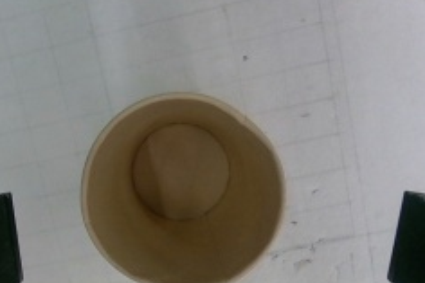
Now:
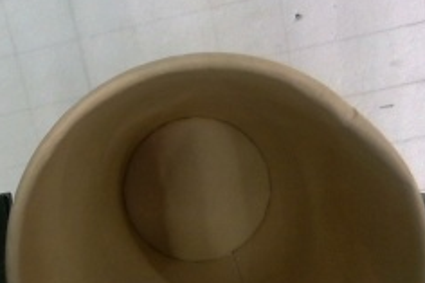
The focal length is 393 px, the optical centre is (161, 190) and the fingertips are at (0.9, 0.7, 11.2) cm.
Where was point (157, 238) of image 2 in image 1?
[156, 206]
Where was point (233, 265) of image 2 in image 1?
[205, 222]
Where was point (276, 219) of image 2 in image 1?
[233, 189]
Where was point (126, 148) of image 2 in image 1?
[134, 146]
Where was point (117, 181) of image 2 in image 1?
[128, 166]
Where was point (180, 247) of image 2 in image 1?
[171, 211]
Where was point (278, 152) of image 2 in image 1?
[230, 144]
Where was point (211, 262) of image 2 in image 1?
[191, 220]
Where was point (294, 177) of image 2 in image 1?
[239, 159]
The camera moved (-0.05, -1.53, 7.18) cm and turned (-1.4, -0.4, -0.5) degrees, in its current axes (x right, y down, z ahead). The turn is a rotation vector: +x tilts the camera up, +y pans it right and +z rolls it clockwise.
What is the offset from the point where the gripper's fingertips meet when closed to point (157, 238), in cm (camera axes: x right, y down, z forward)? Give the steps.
Same point in image 1: (156, 206)
Lens distortion: small
Without the rotation = (156, 206) rotated by (1.4, 0.4, 0.5) degrees = (159, 196)
Disparity in y = 196 − 238 = -42 px
Pixels from centre = 196 − 190 = 6 px
Depth = (focal length × move down − pixels from centre × move ahead) ÷ disparity = (393 × (-1.53) − 6 × 7.18) ÷ (-42) = (-601.29 − 43.08) ÷ (-42) = -644.37 ÷ (-42) = 15.3 cm
Right of the camera = (x − centre x) × depth ÷ focal length = (157 − 161) × 15.3 ÷ 393 = -0.2 cm
Down from the camera = (y − centre y) × depth ÷ focal length = (238 − 190) × 15.3 ÷ 393 = 1.9 cm
From the fingertips = (right, down, depth) − fingertips = (-0.2, 1.9, 15.3) − (0.9, 0.7, 11.2) = (-1.1, 1.2, 4.1) cm
Between the fingers? no
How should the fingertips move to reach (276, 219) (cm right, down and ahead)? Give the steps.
Same point in image 1: (233, 189)
Lens distortion: small
Without the rotation = (233, 189) rotated by (1.4, 0.4, 0.5) degrees = (236, 180)
Disparity in x = 236 − 276 = -40 px
Pixels from centre = 236 − 161 = 75 px
Depth = (focal length × move right − pixels from centre × move ahead) ÷ disparity = (393 × (-0.05) − 75 × 7.18) ÷ (-40) = (-19.65 − 538.5) ÷ (-40) = -558.15 ÷ (-40) = 14.0 cm
Right of the camera = (x − centre x) × depth ÷ focal length = (276 − 161) × 14.0 ÷ 393 = 4.1 cm
Down from the camera = (y − centre y) × depth ÷ focal length = (219 − 190) × 14.0 ÷ 393 = 1.0 cm
From the fingertips = (right, down, depth) − fingertips = (4.1, 1.0, 14.0) − (0.9, 0.7, 11.2) = (3.2, 0.3, 2.8) cm
Between the fingers? no
